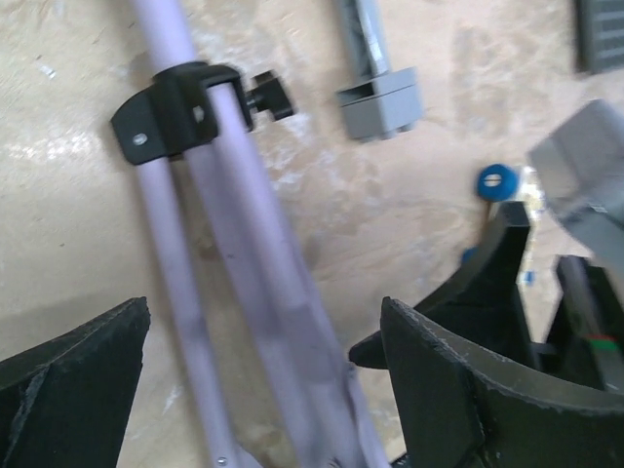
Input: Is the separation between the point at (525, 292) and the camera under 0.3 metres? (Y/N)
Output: N
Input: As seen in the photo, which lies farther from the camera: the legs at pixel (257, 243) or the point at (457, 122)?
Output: The point at (457, 122)
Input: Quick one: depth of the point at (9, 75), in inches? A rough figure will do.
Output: 6 inches
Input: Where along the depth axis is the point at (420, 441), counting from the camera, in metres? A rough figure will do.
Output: 0.11 metres
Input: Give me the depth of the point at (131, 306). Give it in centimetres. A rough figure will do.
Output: 13 centimetres
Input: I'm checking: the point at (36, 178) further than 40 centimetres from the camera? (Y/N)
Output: N
